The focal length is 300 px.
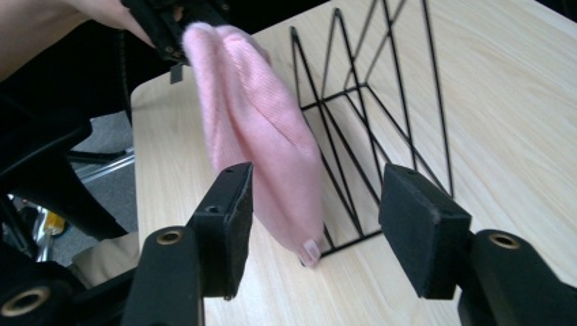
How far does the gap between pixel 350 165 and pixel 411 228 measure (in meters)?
0.258

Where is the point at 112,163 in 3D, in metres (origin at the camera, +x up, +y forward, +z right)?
(-0.004, 1.305, -0.779)

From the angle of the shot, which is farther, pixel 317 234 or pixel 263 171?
pixel 317 234

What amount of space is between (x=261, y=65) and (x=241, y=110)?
0.032 m

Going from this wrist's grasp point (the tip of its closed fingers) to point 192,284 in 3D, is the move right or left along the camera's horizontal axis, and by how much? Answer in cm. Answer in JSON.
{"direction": "left", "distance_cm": 2.7}

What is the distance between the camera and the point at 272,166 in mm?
196

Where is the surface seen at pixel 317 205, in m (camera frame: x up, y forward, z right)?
(-0.034, 0.233, 0.023)

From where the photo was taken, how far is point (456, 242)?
0.070 meters

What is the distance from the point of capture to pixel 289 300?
27.6 centimetres

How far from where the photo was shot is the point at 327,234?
298mm

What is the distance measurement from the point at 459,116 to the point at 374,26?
0.201m

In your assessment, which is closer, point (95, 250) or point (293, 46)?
point (293, 46)

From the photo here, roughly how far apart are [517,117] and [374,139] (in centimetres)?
15.4

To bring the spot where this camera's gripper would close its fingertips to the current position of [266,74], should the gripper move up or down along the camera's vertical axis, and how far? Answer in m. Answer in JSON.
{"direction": "up", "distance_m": 0.063}

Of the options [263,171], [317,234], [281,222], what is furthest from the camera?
[317,234]

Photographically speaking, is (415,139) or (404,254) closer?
(404,254)

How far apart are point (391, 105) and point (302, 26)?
8.71 inches

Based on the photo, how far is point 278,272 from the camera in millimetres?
292

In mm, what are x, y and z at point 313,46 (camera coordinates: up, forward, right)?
(179, 454, 39)

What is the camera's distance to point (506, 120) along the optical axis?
1.059 ft

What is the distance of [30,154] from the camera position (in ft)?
1.317

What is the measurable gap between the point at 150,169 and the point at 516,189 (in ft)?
1.385

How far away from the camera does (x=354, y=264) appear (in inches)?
11.04

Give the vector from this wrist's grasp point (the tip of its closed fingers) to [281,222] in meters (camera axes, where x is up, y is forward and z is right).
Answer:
(-0.038, 0.110, -0.014)

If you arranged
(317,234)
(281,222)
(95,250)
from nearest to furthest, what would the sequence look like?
(281,222), (317,234), (95,250)

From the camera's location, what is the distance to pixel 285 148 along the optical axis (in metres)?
0.193

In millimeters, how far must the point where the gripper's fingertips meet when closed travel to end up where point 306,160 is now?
92
